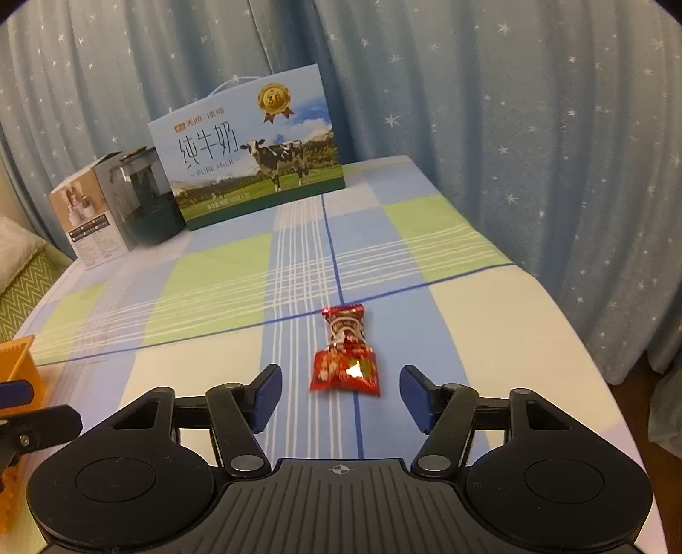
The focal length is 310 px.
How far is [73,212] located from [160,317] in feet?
1.202

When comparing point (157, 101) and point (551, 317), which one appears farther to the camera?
point (157, 101)

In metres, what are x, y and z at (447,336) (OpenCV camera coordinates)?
(0.080, 0.031, 0.228)

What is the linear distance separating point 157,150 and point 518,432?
54.2cm

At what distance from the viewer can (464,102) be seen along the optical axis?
50.7cm

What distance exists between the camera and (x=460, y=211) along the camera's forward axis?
66.0cm

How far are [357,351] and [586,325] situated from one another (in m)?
1.000

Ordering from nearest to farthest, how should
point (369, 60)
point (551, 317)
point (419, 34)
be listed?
point (551, 317) < point (419, 34) < point (369, 60)

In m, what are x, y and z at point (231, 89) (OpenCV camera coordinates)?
(-0.156, -0.296, 0.370)

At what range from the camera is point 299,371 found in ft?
0.764

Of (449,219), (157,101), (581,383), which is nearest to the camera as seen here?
(581,383)

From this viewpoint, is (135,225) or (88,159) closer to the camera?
(135,225)

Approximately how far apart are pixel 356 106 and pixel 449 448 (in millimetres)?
631

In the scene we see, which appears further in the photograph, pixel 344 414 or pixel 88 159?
pixel 88 159

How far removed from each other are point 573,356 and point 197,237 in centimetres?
50.4

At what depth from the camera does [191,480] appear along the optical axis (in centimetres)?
4.9

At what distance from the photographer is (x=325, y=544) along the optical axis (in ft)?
0.124

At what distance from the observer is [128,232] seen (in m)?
0.498

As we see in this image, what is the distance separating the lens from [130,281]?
408 mm

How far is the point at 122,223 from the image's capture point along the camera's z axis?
18.98 inches

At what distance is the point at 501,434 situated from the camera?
15.8 centimetres

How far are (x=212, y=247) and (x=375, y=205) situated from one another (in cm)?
23.4

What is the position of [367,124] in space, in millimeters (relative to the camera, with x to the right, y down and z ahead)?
(55, -342, 576)
